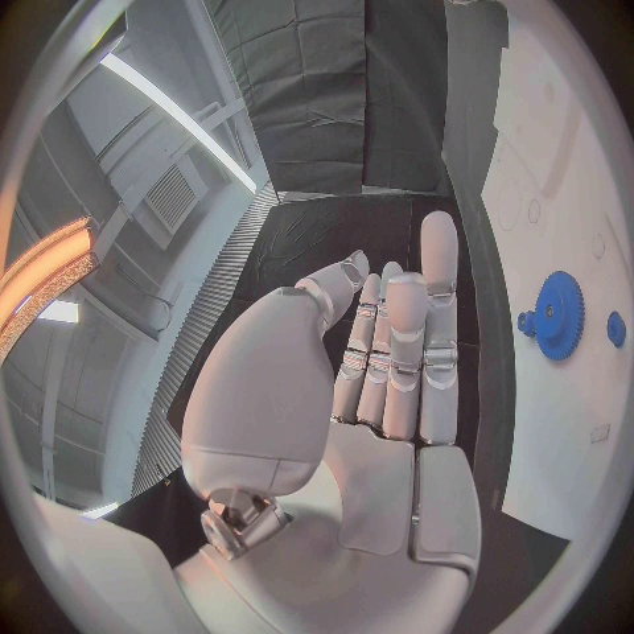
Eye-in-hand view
(1) Estimate the distance that separates the vent grille at pixel x=169, y=198 and the point at x=180, y=288. Use inches.
Solution: 32.3 inches
(2) Estimate the distance that separates the point at x=476, y=390 and the point at x=280, y=143. Use inches.
Solution: 59.5 inches
(3) Estimate the distance that separates the point at x=398, y=209 and the point at x=296, y=152. Use inches.
Solution: 28.0 inches
(4) Estimate the distance that separates the point at x=305, y=234 and the point at x=259, y=281. Use inches.
Solution: 15.5 inches
(5) Need depth of the vent grille at pixel x=169, y=198 from the camera. Use inches.
Solution: 53.3 inches
(6) How far back from the lens is the point at x=280, y=143 (inches)?
Solution: 37.0 inches
(7) Which is further off, the point at x=398, y=209 or the point at x=180, y=288?
Solution: The point at x=180, y=288
(8) What is the depth value of the point at x=296, y=152 (inches)?
Solution: 38.2 inches
